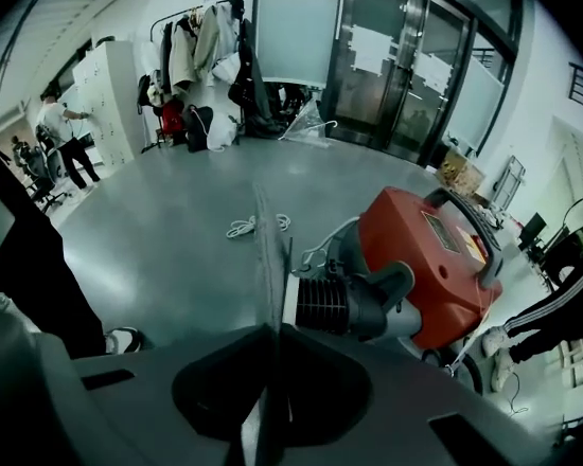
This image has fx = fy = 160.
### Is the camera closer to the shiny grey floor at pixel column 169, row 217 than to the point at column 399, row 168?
yes

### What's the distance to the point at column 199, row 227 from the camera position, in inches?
About 28.4 inches.

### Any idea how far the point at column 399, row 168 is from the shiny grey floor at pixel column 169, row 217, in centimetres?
Best guess: 236.3 centimetres.

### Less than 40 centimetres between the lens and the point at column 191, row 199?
no

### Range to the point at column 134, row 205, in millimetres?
773 millimetres, roughly.

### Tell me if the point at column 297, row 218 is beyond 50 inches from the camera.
no

